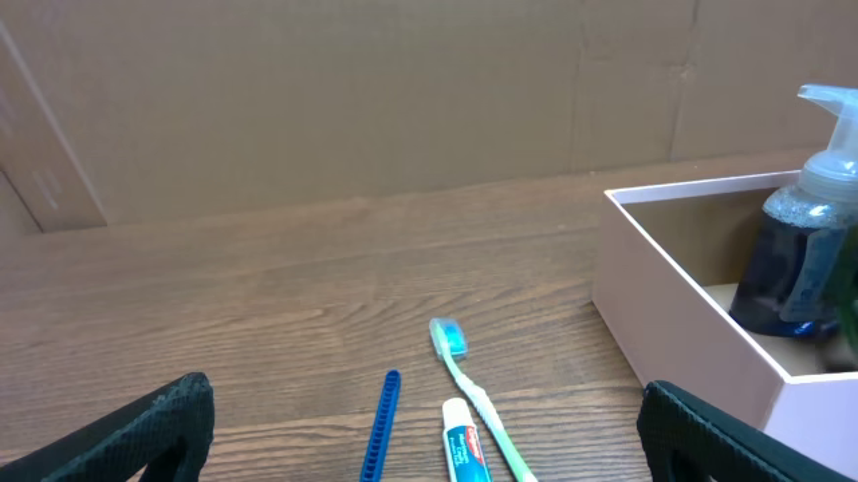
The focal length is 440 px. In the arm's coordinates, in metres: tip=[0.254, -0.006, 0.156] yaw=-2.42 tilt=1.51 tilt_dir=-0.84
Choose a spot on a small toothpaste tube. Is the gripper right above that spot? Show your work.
Small toothpaste tube: at (465, 449)
Where the gripper would land: below the picture
Gap right in the picture ≈ 0.008 m
Gap up in the picture ≈ 0.086 m
Picture right, in the arm's axes = (cos(yaw), sin(yaw)) = (cos(-2.42), sin(-2.42)) = (-0.751, -0.661)
Picture up, in the arm's axes = (-sin(yaw), cos(yaw)) = (0.661, -0.751)
Move = gap right × picture right + gap up × picture up = 0.008 × (-0.751, -0.661) + 0.086 × (0.661, -0.751) = (0.051, -0.070) m
New position = tip + move = (0.254, -0.006) + (0.051, -0.070) = (0.305, -0.076) m
Distance to move = √(0.051² + (-0.070)²) = 0.087 m
Lined up (within 0.02 m)? 0.087 ≥ 0.02, so no
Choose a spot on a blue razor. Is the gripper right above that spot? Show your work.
Blue razor: at (378, 429)
Where the gripper would land: below the picture
Gap right in the picture ≈ -0.046 m
Gap up in the picture ≈ 0.114 m
Picture right, in the arm's axes = (cos(yaw), sin(yaw)) = (cos(-2.42), sin(-2.42)) = (-0.751, -0.661)
Picture up, in the arm's axes = (-sin(yaw), cos(yaw)) = (0.661, -0.751)
Move = gap right × picture right + gap up × picture up = -0.046 × (-0.751, -0.661) + 0.114 × (0.661, -0.751) = (0.110, -0.055) m
New position = tip + move = (0.254, -0.006) + (0.110, -0.055) = (0.364, -0.061) m
Distance to move = √(0.110² + (-0.055)²) = 0.123 m
Lined up (within 0.02 m)? 0.123 ≥ 0.02, so no
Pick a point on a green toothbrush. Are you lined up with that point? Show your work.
Green toothbrush: at (469, 382)
Where the gripper would land: below the picture
Gap right in the picture ≈ 0.014 m
Gap up in the picture ≈ 0.145 m
Picture right, in the arm's axes = (cos(yaw), sin(yaw)) = (cos(-2.42), sin(-2.42)) = (-0.751, -0.661)
Picture up, in the arm's axes = (-sin(yaw), cos(yaw)) = (0.661, -0.751)
Move = gap right × picture right + gap up × picture up = 0.014 × (-0.751, -0.661) + 0.145 × (0.661, -0.751) = (0.085, -0.118) m
New position = tip + move = (0.254, -0.006) + (0.085, -0.118) = (0.339, -0.124) m
Distance to move = √(0.085² + (-0.118)²) = 0.145 m
Lined up (within 0.02 m)? 0.145 ≥ 0.02, so no
